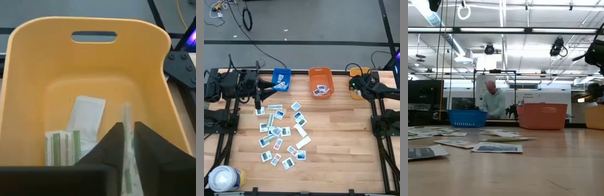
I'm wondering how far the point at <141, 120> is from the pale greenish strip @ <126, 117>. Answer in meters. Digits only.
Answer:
0.018
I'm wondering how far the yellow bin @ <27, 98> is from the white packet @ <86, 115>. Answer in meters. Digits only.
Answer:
0.062
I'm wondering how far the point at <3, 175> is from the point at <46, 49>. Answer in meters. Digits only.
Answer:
0.158
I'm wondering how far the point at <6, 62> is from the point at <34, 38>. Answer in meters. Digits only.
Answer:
0.043
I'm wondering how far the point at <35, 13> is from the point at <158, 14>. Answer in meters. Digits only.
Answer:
1.139
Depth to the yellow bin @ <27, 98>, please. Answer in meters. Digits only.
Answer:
0.163
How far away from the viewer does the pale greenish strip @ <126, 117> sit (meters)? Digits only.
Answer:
0.200
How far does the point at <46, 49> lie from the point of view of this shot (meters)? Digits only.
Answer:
0.178
